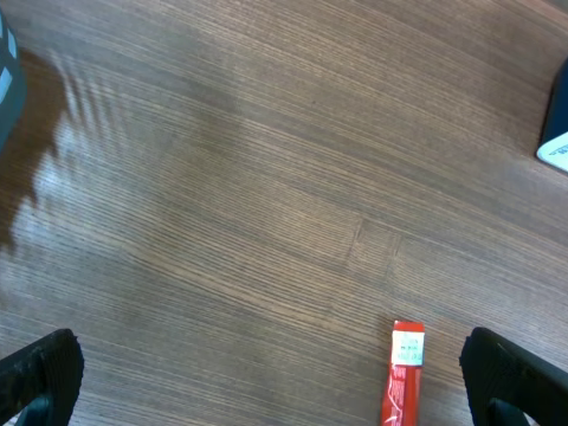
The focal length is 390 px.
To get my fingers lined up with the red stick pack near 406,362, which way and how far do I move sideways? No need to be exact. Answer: Estimate: 10 cm right.
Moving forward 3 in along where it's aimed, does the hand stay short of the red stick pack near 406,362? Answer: Yep.
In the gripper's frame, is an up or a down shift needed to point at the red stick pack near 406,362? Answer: It's down in the gripper's frame.
